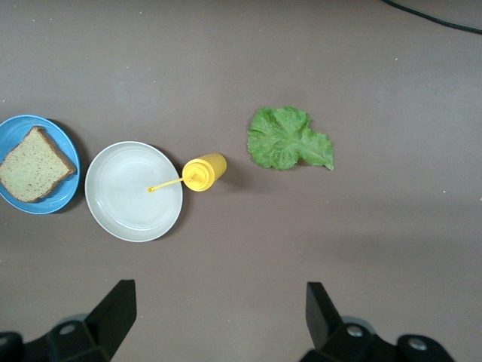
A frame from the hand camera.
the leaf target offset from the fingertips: 8.4 centimetres right / 9.4 centimetres up / 37.2 centimetres forward
